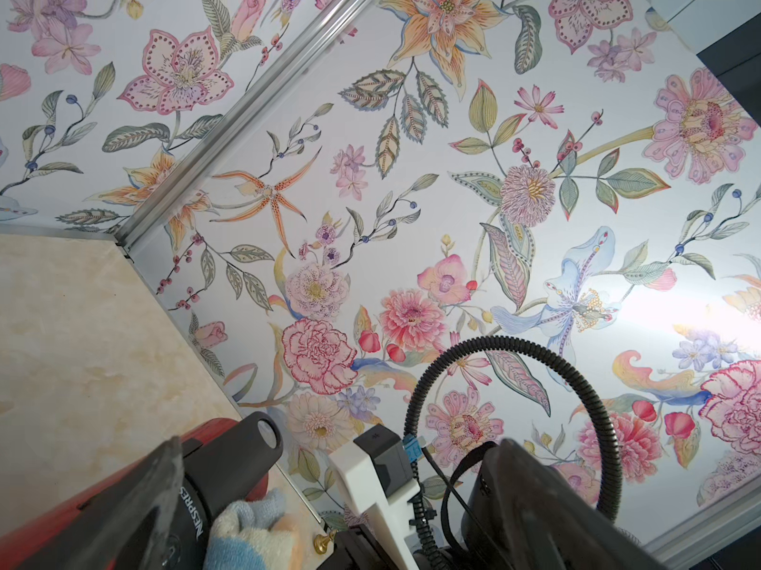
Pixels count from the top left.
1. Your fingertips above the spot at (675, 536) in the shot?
Yes.
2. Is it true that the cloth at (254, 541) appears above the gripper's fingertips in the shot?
No.
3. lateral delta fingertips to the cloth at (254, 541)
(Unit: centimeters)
That's 4.8 cm to the left.
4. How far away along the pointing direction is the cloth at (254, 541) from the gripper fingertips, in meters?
Roughly 0.036 m.
